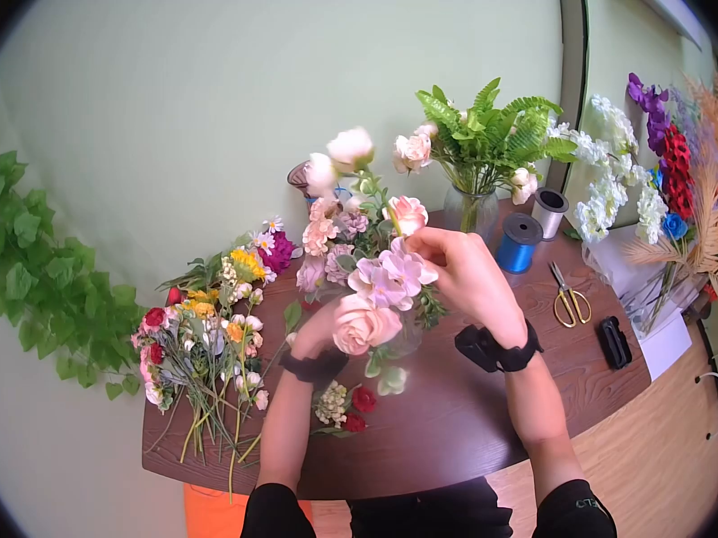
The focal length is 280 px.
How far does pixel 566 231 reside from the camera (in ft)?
1.778

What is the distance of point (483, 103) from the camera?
32.8 cm

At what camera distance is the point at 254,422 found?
1.463ft

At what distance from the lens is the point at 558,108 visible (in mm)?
254

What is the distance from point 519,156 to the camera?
330mm

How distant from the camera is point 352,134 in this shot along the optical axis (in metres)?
0.200

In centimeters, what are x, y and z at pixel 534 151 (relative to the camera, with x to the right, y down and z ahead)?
(24.7, -16.7, 30.6)

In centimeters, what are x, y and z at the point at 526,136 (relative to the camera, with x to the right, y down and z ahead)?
(25.1, -20.1, 32.2)

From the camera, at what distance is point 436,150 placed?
374 millimetres

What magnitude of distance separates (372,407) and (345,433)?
6.3cm

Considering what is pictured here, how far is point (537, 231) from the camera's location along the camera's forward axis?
1.532ft

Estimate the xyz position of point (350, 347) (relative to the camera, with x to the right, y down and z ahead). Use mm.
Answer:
(-7, 67, 228)

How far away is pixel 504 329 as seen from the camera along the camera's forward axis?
238 millimetres

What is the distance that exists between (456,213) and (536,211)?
0.272 metres
